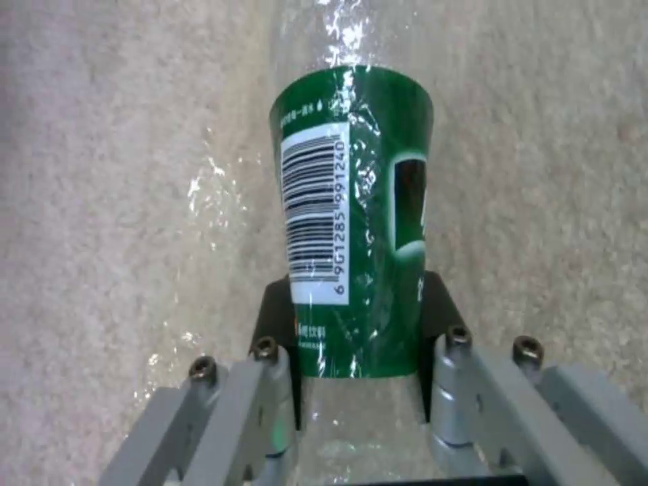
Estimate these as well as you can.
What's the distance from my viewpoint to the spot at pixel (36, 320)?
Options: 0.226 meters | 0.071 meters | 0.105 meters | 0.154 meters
0.226 meters

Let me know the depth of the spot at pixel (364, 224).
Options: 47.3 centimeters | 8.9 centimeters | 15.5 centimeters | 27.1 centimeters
8.9 centimeters

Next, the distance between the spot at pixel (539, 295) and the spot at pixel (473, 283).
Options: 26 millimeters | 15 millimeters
26 millimeters

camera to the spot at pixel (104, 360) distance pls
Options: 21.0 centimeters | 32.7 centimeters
21.0 centimeters

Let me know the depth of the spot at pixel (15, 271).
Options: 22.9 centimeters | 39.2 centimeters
22.9 centimeters

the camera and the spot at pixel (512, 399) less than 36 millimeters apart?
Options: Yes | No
No

